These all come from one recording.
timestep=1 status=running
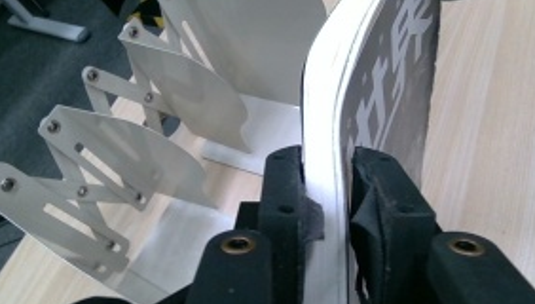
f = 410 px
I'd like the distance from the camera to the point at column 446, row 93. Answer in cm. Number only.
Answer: 38.7
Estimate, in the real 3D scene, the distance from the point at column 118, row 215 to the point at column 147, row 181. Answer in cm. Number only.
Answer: 7.6
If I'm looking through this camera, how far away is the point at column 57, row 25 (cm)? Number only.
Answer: 181.2
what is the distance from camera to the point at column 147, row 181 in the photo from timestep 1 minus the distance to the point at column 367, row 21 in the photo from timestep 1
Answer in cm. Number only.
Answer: 26.4
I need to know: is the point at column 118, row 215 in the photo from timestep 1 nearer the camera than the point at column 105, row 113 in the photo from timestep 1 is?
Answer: no
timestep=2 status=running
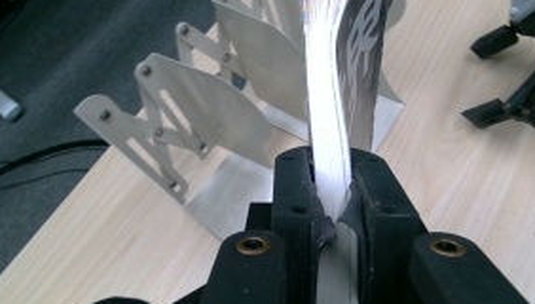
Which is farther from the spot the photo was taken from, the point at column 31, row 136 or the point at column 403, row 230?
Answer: point at column 31, row 136
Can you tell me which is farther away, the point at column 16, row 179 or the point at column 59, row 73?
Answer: point at column 59, row 73
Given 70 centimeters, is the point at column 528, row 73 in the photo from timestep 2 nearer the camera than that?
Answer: yes
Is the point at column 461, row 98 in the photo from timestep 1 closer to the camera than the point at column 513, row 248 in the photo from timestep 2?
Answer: no
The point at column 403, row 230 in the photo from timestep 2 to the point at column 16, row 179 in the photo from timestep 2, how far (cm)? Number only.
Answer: 162.9
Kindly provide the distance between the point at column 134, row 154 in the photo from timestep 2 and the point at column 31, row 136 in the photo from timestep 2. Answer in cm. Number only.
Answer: 140.7
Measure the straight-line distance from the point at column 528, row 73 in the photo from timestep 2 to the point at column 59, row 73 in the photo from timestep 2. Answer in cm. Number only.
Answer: 170.0
